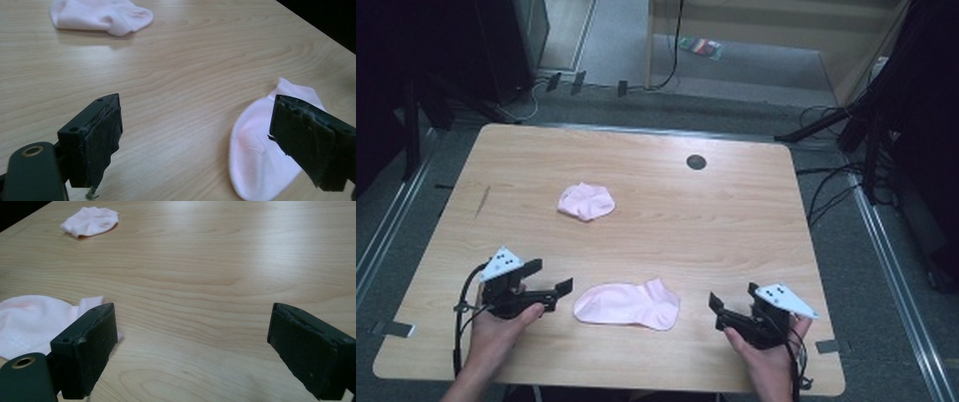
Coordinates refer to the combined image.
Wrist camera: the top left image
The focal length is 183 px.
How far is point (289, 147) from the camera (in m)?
0.083
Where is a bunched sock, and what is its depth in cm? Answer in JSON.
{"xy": [101, 14], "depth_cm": 20.7}
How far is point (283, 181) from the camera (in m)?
0.153
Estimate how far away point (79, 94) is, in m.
0.153
